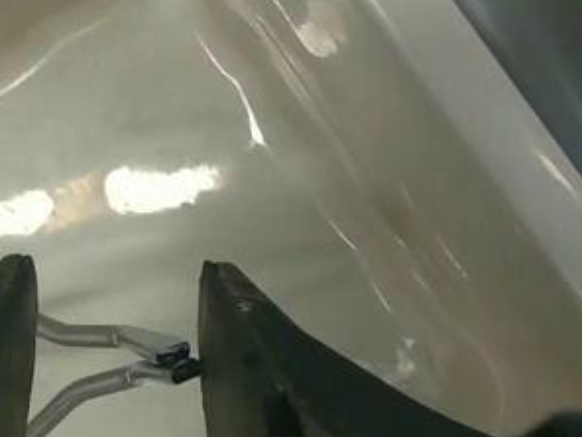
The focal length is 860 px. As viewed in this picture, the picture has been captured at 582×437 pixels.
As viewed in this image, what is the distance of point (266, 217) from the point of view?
276mm

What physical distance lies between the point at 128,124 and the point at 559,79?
0.508ft

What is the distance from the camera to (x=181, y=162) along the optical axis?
0.899ft

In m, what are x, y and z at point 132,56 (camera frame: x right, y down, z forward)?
(-0.052, -0.053, 0.271)

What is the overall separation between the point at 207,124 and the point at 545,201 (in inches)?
6.16

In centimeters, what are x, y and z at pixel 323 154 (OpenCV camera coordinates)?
(0.9, -2.0, 27.0)

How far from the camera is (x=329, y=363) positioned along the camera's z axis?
100 mm

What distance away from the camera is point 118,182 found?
27.4cm

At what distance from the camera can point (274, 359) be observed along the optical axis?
9.8 cm

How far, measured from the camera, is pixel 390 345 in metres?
0.280

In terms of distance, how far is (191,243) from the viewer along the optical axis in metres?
0.276

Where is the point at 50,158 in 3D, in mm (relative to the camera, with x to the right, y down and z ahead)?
(-79, -20, 273)

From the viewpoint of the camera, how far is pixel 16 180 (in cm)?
27.3

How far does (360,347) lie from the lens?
0.279 meters
